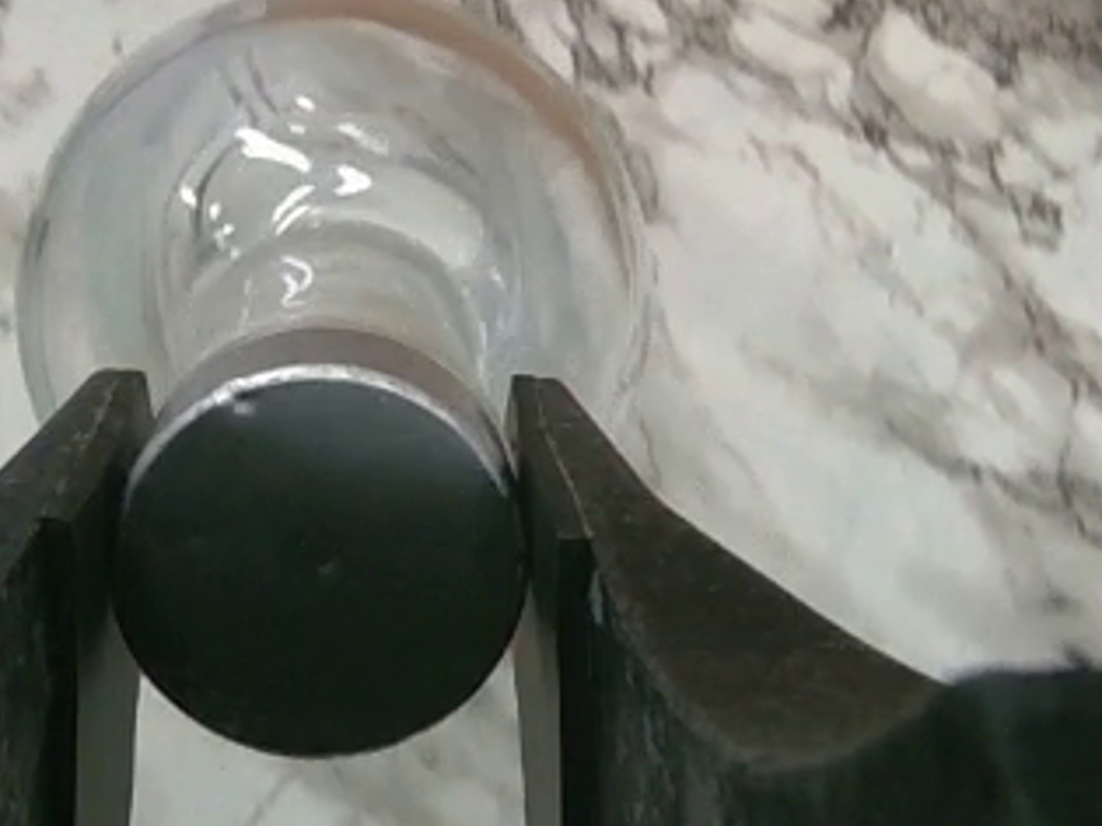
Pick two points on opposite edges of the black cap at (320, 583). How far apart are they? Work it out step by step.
Physical size ≈ 2.9 cm
Edge pixels: (320, 369), (320, 757)
Size in the image = 757 - 369 = 388 px
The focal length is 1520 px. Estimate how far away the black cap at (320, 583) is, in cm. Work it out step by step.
Distance = focal length * physical size / size in the image = 1520 * 2.9 / 388 = 11.4 cm
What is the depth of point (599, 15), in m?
0.38
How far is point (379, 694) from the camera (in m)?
0.11
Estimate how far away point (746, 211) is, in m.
0.35
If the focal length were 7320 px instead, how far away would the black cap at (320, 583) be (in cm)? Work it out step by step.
Distance = focal length * physical size / size in the image = 7320 * 2.9 / 388 = 54.7 cm
